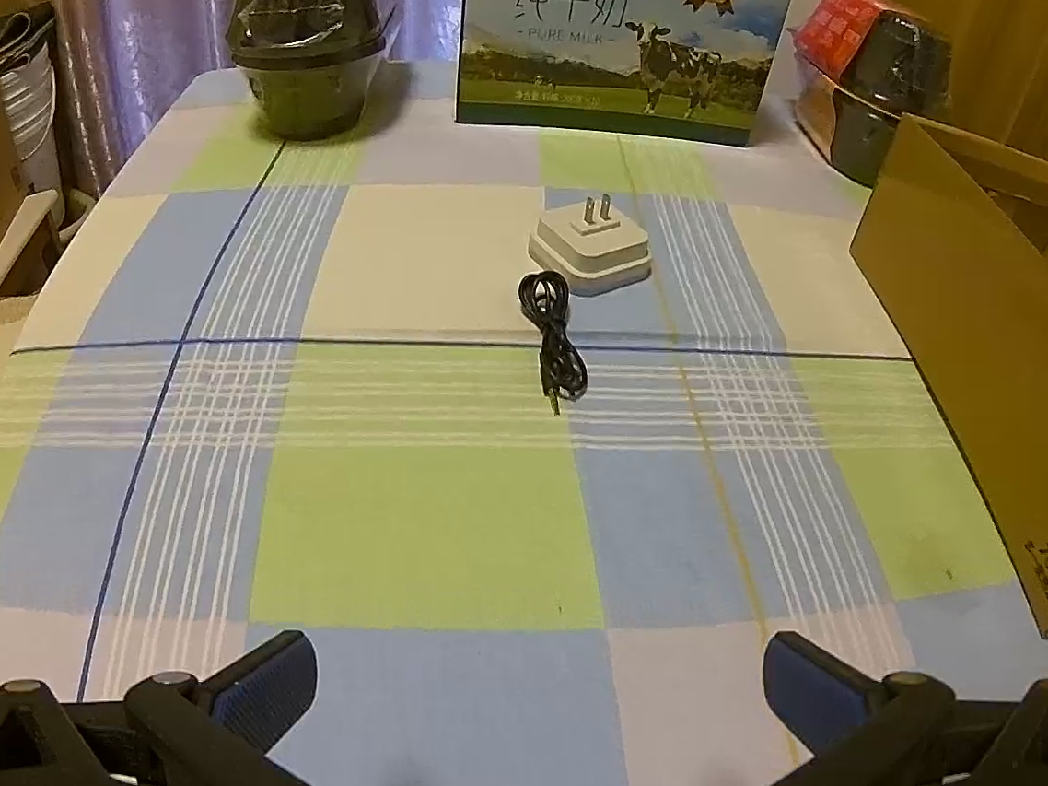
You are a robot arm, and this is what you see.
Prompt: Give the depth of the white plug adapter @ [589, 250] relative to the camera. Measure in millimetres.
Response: about 391 millimetres

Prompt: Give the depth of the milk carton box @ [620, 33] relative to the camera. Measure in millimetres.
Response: about 478 millimetres

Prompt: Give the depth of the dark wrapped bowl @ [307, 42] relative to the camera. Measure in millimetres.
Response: about 413 millimetres

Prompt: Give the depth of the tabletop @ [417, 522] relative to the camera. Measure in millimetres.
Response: about 297 millimetres

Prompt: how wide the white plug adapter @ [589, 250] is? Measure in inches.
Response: about 2.8 inches

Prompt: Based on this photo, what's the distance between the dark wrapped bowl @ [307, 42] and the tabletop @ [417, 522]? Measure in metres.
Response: about 0.375 metres

